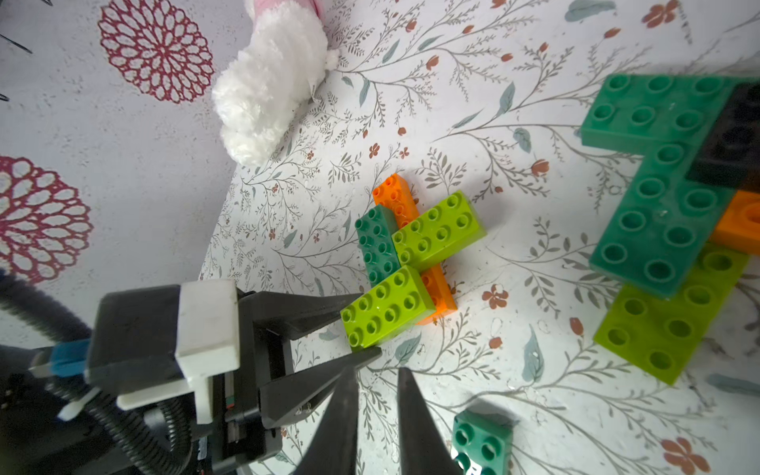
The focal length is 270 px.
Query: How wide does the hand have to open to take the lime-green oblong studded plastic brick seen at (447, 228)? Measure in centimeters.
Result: 4
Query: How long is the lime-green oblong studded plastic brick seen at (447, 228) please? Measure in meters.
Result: 0.06
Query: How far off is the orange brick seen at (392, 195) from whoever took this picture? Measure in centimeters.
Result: 24
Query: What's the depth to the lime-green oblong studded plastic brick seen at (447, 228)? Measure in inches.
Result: 7
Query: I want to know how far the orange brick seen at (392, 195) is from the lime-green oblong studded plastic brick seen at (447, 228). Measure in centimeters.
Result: 7
